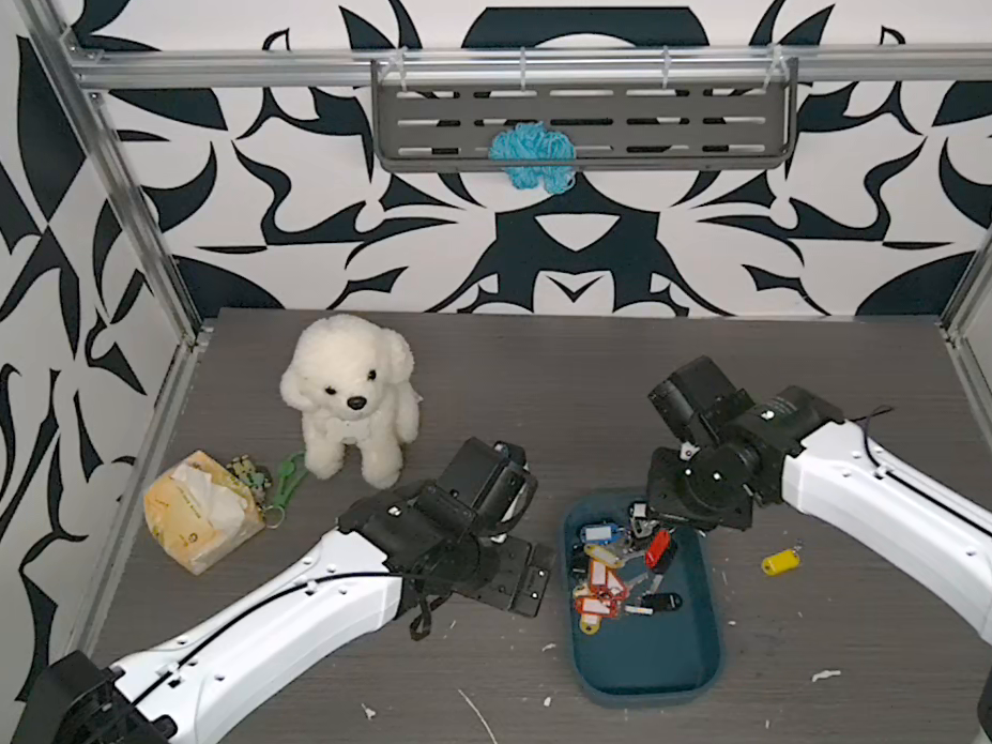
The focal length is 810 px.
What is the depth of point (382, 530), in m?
0.58
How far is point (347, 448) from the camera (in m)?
1.05
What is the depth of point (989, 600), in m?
0.48
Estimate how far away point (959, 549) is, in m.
0.50
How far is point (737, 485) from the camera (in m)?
0.63
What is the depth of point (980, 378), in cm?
122.8
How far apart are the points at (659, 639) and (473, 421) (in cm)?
39.0
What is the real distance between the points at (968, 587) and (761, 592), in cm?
48.4
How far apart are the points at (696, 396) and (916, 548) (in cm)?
21.3
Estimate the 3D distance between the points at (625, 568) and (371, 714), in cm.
32.6
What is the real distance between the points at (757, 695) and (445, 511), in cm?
45.7
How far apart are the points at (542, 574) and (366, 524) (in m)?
0.23
